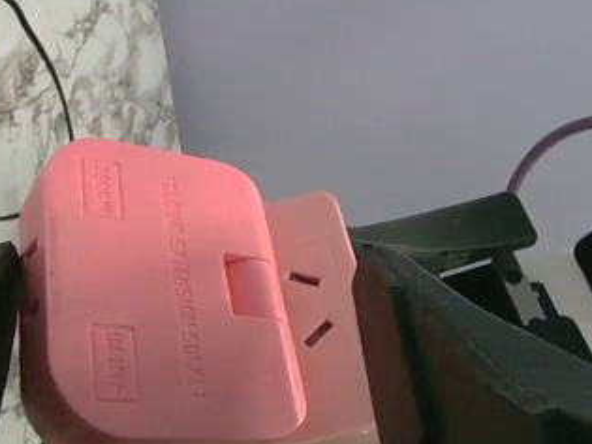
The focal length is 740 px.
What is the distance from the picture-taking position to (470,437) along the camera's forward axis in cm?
9.3

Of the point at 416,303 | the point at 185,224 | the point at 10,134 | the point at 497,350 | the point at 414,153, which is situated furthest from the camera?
the point at 414,153

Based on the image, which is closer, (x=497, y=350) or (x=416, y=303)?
(x=497, y=350)

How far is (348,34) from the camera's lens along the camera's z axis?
763mm

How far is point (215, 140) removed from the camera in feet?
2.727

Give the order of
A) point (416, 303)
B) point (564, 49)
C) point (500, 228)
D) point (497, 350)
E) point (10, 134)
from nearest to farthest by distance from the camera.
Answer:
point (497, 350)
point (416, 303)
point (500, 228)
point (10, 134)
point (564, 49)

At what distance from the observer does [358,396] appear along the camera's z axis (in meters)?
0.162

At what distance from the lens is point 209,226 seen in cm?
15.7

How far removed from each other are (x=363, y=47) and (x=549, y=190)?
0.253m

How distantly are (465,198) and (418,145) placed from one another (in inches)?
3.17

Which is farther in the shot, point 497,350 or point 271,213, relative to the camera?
point 271,213

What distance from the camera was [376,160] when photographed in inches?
32.59

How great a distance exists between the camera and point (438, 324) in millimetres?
106

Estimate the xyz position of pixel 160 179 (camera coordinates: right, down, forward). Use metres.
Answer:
(-0.029, -0.009, 0.155)

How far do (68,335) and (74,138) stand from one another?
0.405m

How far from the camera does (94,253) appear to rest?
13.7cm

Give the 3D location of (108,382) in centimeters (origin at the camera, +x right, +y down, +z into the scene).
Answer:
(-3.3, 2.8, 12.7)

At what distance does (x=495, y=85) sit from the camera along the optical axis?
2.538ft

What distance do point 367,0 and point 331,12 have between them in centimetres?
3.8

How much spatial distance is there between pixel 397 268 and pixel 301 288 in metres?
0.044

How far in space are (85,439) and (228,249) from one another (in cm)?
4.9

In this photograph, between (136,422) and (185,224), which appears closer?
(136,422)

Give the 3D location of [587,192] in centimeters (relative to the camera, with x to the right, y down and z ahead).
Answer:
(30.9, -3.2, 81.4)
